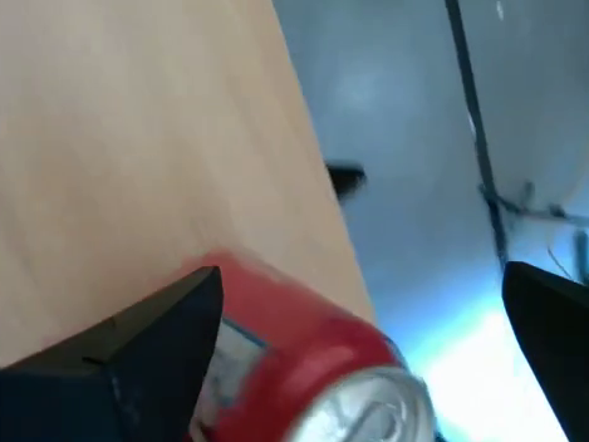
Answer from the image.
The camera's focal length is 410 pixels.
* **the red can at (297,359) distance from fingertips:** 2.9 cm.
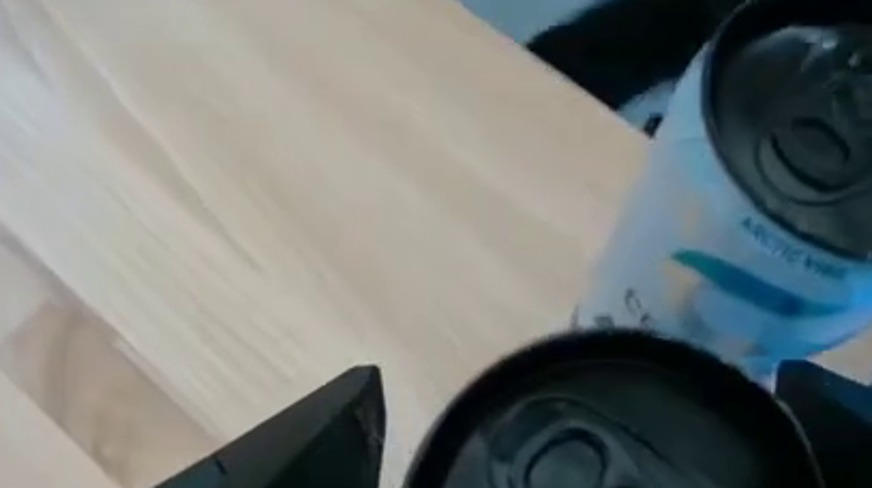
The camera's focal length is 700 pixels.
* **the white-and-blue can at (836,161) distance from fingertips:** 5.4 cm.
